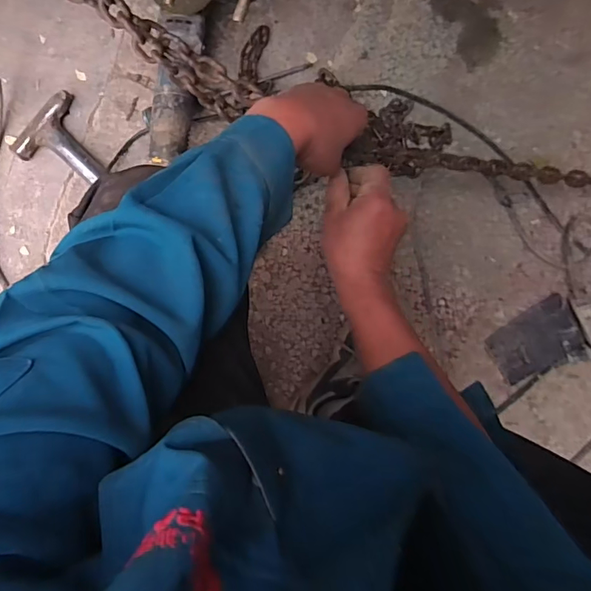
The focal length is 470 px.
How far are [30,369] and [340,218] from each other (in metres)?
0.352

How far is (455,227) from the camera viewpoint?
800 mm

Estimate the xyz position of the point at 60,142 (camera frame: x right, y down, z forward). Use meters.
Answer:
(-0.345, -0.225, 0.613)

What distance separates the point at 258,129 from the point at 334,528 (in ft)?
0.927

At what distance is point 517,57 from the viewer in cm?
74.9

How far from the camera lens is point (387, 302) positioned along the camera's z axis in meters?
0.493

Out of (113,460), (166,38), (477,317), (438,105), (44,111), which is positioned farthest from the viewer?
(477,317)

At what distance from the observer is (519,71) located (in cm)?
75.1

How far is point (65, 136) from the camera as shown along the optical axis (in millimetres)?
618

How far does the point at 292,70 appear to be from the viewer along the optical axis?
681mm

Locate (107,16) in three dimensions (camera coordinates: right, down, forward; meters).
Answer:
(-0.185, -0.276, 0.406)

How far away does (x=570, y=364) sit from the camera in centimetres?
91.5

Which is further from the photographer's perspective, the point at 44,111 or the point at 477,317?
the point at 477,317

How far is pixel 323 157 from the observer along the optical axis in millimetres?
456

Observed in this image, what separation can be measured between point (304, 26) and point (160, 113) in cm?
26.5

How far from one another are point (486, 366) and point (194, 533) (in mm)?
789

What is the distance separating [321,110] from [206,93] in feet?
0.494

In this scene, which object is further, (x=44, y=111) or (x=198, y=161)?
(x=44, y=111)

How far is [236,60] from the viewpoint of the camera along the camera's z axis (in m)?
0.657

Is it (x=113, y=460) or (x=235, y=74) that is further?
(x=235, y=74)

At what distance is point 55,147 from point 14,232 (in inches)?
6.29

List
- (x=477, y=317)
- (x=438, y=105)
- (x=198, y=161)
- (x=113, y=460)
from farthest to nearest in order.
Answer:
(x=477, y=317) → (x=438, y=105) → (x=198, y=161) → (x=113, y=460)

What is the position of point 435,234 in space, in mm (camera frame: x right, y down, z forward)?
(211, -105, 800)
